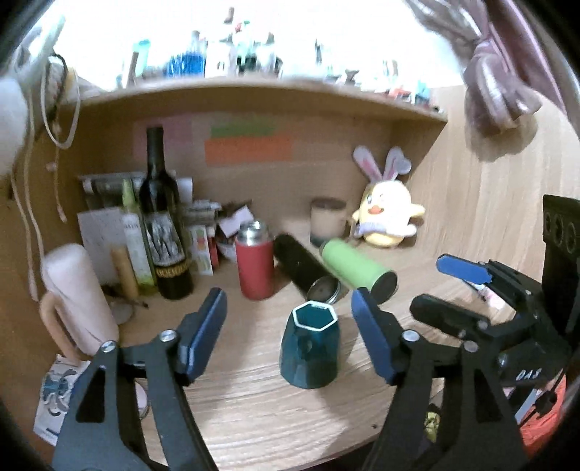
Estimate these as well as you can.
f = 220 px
(1) please estimate depth for the wooden desk near (254, 406)
Reply in plain English. (Use 'n/a' if it's out of view.)
Solution: The wooden desk near (254, 406) lies at roughly 186 millimeters from the camera.
(2) between the spot at (365, 392) and the black flask which is further from camera
Reply in plain English. (Use 'n/a' if it's out of view.)
Solution: From the camera's viewpoint, the farther of the spot at (365, 392) and the black flask is the black flask.
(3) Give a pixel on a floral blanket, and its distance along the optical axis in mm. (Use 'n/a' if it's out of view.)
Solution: n/a
(4) Give a pixel on a wine bottle, and its distance along the optical axis in mm. (Use 'n/a' if it's out of view.)
Solution: (163, 225), 303 millimeters
(5) Where in the image can you see a red flask? (Use 'n/a' if it's out of view.)
Solution: (254, 265)
